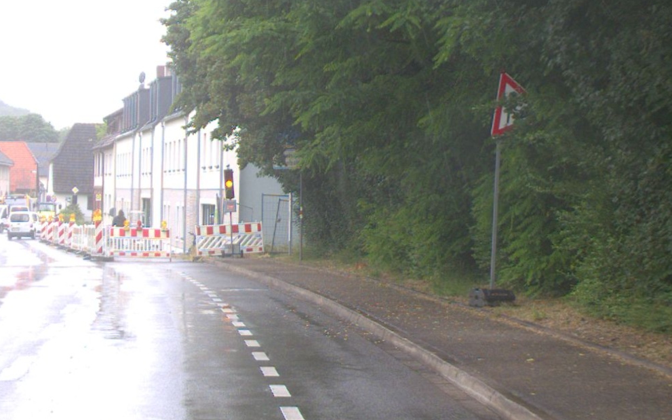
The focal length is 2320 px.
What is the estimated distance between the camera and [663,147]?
70.2 ft

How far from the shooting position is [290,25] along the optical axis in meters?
33.1

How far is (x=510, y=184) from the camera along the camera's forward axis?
31.0 meters

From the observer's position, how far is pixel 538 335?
22918 millimetres

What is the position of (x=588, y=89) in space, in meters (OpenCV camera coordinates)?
(2.76, -1.31, 25.60)

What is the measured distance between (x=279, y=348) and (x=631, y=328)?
3487mm

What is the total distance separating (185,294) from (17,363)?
174 feet

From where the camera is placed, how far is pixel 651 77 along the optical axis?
2100cm

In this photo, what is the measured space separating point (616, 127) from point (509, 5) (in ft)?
8.63

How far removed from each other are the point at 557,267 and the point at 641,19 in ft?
34.9

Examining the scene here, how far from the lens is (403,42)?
34.2 meters

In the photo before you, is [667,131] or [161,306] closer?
[667,131]

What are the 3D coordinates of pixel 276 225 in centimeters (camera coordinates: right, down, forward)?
(-187, 49, 7285)

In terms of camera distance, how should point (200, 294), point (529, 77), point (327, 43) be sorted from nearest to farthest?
point (529, 77) < point (327, 43) < point (200, 294)

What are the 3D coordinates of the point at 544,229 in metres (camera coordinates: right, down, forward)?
(2.77, 0.26, 31.10)

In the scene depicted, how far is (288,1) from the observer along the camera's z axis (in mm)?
30036

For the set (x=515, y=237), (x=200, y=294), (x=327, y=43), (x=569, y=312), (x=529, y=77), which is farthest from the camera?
(x=200, y=294)

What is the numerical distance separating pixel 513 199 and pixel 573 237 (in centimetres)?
103

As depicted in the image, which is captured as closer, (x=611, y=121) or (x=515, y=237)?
(x=611, y=121)

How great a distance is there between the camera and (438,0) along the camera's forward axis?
28259mm

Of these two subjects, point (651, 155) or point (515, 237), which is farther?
point (515, 237)

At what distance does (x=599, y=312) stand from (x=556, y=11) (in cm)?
328

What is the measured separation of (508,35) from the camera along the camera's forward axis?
84.8 ft
